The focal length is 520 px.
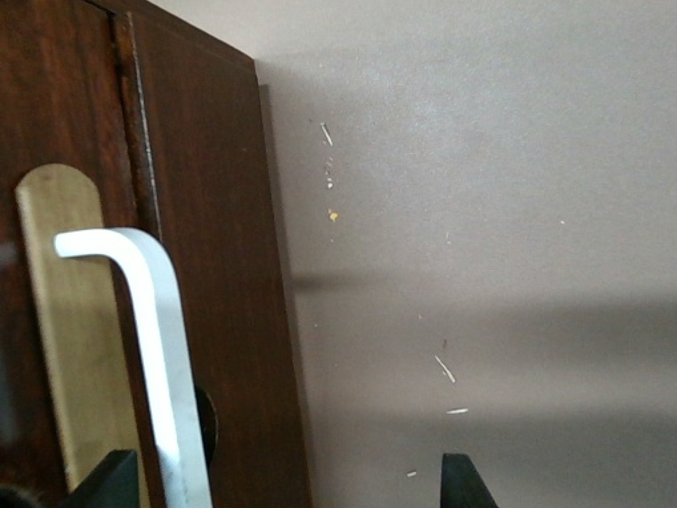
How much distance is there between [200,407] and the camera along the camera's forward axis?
20.3 cm

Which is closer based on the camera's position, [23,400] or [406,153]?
[23,400]

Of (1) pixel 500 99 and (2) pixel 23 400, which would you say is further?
(1) pixel 500 99

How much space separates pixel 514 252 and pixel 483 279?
0.020 m

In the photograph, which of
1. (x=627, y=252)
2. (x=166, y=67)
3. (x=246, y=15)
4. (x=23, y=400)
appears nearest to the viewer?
(x=23, y=400)

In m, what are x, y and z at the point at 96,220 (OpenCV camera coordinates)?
(-0.078, -0.011, 0.163)

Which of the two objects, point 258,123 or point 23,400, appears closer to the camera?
point 23,400

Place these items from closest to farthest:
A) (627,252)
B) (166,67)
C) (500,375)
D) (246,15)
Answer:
(166,67)
(627,252)
(500,375)
(246,15)

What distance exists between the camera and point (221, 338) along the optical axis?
224 millimetres

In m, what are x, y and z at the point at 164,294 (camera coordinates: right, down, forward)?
(-0.050, 0.012, 0.144)

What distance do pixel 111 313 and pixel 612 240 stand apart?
0.220m

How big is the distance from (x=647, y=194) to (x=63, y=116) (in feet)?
0.792

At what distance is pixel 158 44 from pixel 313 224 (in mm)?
124

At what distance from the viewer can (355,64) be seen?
0.904ft

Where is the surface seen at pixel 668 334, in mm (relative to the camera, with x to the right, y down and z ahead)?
(153, 38, 241)

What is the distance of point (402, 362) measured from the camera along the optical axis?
0.282 meters

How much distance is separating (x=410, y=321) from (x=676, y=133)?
0.150 meters

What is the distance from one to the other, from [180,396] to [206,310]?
7.2cm

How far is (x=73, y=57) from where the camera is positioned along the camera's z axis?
16.4cm

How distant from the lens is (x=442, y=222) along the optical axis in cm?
26.9

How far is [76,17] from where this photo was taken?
16.7 centimetres

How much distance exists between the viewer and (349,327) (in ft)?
0.951

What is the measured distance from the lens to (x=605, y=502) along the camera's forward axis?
25.6 centimetres
